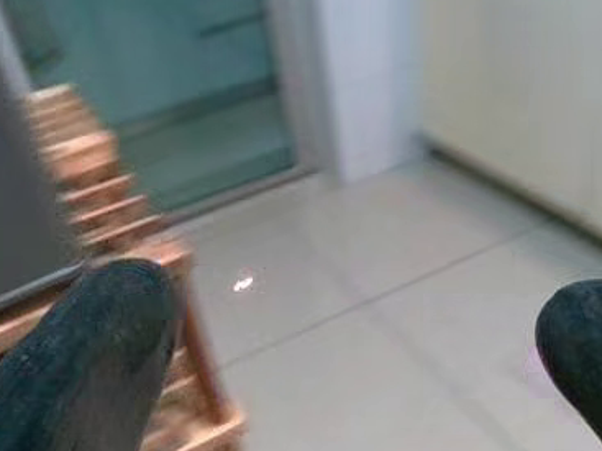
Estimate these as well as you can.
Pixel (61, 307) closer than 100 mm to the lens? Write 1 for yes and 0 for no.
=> 1
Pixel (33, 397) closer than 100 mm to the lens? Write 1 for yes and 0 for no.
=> 1
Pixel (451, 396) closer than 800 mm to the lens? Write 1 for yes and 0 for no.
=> 0
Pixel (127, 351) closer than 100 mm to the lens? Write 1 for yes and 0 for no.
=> 1
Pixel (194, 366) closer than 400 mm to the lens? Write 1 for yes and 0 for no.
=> 0
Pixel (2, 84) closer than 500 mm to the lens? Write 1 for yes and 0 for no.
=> 1
